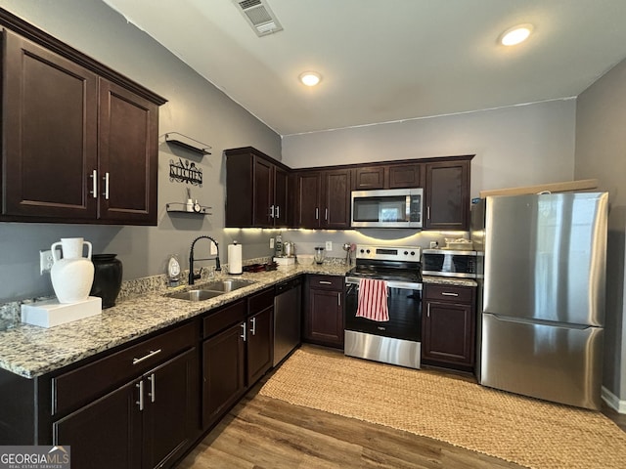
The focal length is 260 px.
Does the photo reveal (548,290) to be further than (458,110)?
No

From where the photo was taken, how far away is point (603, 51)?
2.12 meters

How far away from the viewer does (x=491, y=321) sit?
2.36 meters

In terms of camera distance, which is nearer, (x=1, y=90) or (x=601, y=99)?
(x=1, y=90)

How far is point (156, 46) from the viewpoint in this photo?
6.82ft

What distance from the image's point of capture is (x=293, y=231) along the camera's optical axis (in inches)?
158

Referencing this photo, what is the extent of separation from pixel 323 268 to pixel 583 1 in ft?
9.95

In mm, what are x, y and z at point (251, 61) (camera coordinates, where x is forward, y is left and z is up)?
(2289, 538, 1527)

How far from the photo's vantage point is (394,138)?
3553 mm

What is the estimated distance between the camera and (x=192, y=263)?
7.60 feet

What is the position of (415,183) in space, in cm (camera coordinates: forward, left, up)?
(310, -122, 61)

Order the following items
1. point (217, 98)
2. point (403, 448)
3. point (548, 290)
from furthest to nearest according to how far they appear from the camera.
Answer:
point (217, 98) > point (548, 290) > point (403, 448)

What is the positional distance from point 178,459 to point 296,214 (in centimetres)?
273

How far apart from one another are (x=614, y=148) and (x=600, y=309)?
1.41 meters

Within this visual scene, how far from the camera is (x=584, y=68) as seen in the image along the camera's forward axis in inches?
92.8

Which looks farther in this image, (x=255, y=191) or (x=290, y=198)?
(x=290, y=198)

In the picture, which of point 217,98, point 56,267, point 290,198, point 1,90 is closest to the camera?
point 1,90

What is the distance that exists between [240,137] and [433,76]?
2.15m

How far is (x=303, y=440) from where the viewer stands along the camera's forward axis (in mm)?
1788

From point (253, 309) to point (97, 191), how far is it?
137 cm

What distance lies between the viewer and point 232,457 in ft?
5.38

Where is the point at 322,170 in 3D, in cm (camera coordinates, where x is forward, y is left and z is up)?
(353, -13, 87)

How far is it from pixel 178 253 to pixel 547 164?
4.06m
